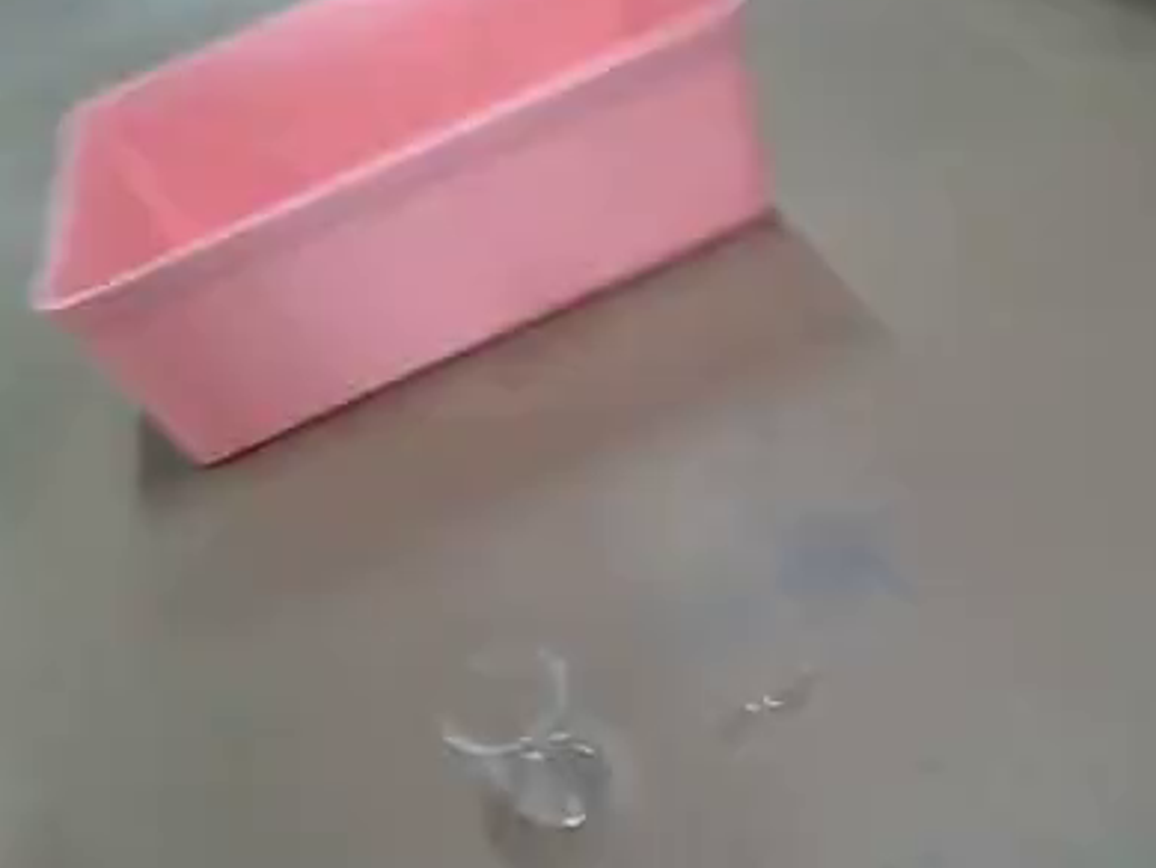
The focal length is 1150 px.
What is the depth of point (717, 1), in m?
0.491
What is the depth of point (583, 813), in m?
0.360
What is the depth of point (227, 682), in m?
0.447
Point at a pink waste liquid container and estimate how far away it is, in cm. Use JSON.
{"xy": [497, 126], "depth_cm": 47.1}
